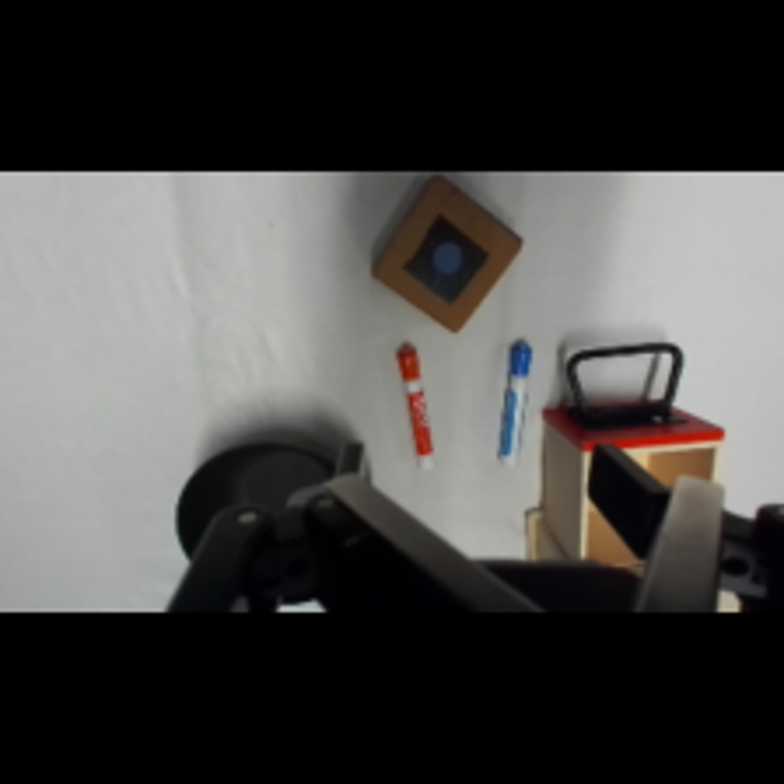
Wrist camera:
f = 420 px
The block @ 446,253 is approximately 89 millimeters in width.
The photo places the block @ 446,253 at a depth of 341 millimeters.
